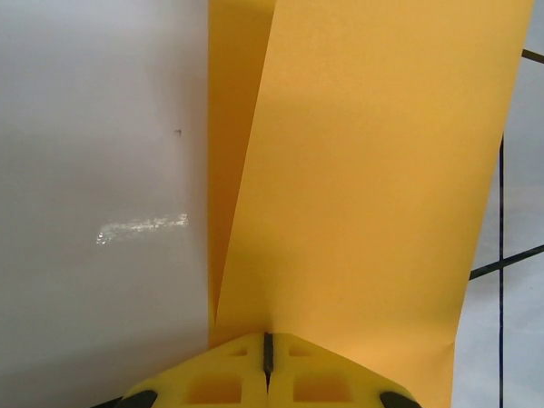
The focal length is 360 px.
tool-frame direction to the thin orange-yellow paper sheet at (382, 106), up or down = up
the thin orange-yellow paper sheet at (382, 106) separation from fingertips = 3.0 in
